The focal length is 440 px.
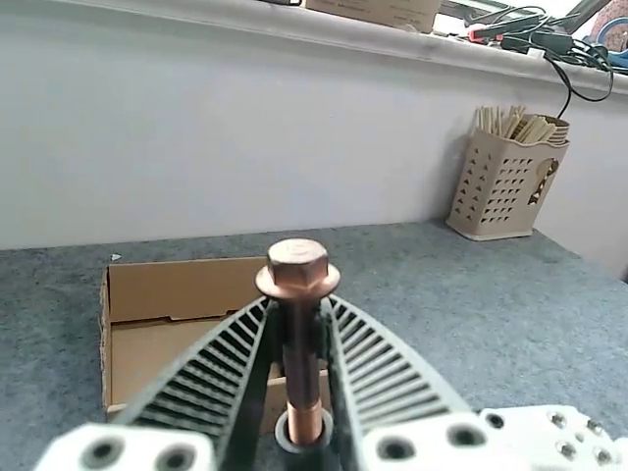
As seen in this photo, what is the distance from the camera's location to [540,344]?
47.2cm

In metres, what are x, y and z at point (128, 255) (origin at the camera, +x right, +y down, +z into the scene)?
(-0.201, 0.022, 0.481)

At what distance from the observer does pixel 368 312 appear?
1.530 ft

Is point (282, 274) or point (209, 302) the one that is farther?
point (209, 302)

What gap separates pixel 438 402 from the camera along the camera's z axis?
84 mm

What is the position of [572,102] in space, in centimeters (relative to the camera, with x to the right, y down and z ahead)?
(41.6, -21.3, 71.2)

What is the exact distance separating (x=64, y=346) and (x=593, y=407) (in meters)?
0.458

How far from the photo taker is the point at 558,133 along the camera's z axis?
66.5cm

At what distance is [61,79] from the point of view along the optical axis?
1.326ft

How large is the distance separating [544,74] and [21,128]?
669mm

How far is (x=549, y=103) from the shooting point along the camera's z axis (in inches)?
27.98

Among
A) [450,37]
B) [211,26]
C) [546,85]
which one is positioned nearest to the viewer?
[211,26]

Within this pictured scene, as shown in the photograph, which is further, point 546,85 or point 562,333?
point 546,85

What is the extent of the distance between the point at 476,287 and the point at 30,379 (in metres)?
0.474

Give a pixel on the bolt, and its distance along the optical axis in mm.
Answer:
[297,270], 114 mm

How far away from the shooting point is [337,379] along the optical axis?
0.096 metres

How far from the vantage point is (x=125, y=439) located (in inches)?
2.90

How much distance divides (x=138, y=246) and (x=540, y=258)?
567mm
